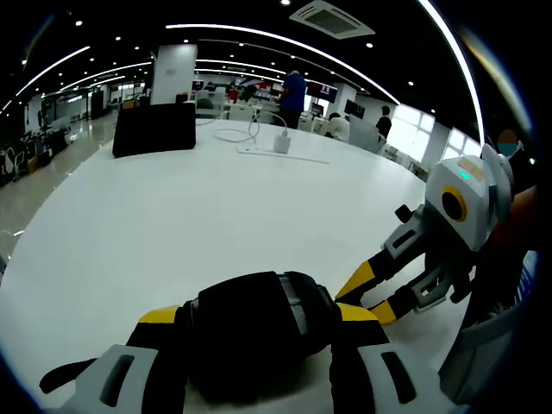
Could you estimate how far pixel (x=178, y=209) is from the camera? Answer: Approx. 22.6 cm
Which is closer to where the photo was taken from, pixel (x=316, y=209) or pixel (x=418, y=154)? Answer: Pixel (x=316, y=209)
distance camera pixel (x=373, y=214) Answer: Approx. 33.6 cm
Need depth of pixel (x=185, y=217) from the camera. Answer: Approx. 21.6 cm
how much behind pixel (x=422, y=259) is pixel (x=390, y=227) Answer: Approx. 6.2 cm
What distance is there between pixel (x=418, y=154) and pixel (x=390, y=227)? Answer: Approx. 567.5 cm
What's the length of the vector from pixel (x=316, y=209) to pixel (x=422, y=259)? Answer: Approx. 23.5 cm
